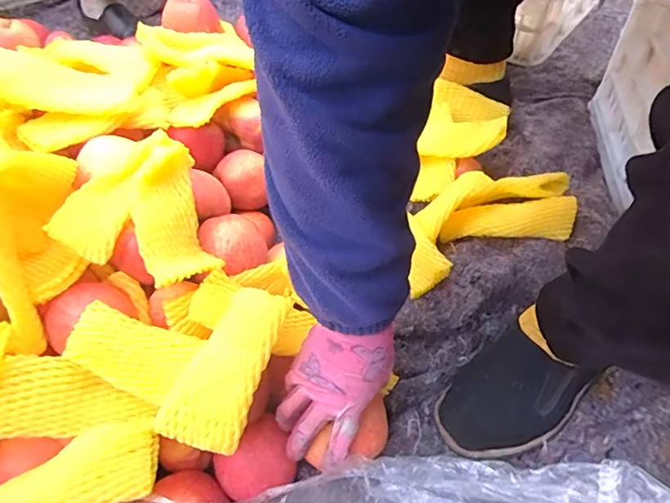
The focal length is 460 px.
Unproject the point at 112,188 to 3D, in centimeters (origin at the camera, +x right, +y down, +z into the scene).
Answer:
(-21.1, -6.0, 43.9)

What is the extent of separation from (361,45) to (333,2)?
0.024 meters

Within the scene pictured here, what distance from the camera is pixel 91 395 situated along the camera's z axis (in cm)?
38.8

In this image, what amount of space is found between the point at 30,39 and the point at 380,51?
0.850 metres

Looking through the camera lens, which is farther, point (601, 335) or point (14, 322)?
point (14, 322)

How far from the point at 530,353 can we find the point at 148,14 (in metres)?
0.995

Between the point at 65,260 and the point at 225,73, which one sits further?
the point at 225,73

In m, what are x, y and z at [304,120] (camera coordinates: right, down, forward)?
(-0.017, -0.071, 0.250)

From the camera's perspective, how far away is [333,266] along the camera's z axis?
0.318 m

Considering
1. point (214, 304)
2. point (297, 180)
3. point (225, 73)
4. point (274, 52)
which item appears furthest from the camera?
point (225, 73)

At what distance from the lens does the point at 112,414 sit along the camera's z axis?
38.8cm

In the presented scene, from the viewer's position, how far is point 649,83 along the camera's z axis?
0.554m

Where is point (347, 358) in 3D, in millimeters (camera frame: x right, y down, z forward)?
(11, 90, 392)

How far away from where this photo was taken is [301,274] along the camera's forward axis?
337 mm

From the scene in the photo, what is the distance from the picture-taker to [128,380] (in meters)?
0.384

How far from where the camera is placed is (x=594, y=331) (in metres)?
0.326

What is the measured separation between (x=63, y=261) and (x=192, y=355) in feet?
0.542

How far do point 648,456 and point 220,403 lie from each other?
402 mm

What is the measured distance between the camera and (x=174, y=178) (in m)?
0.451

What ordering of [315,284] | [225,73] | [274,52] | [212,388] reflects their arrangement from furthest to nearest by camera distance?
[225,73] → [212,388] → [315,284] → [274,52]

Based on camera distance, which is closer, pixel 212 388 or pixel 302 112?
pixel 302 112

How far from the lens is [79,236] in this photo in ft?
1.327

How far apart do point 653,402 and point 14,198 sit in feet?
2.079
